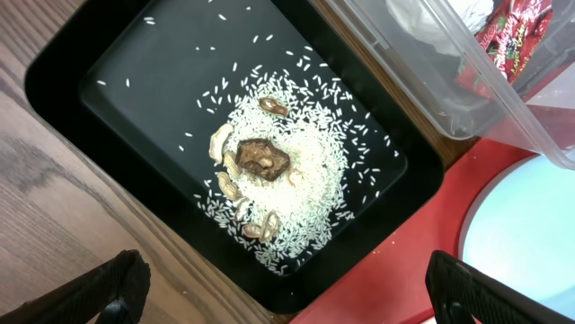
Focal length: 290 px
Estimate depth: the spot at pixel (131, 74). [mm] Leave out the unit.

233

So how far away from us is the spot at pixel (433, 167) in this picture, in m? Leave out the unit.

0.232

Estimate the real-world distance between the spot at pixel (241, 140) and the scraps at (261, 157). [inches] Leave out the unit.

0.9

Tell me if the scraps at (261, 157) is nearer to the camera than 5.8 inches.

no

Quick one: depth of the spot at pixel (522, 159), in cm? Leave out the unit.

26.8

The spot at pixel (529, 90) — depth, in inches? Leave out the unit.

9.4

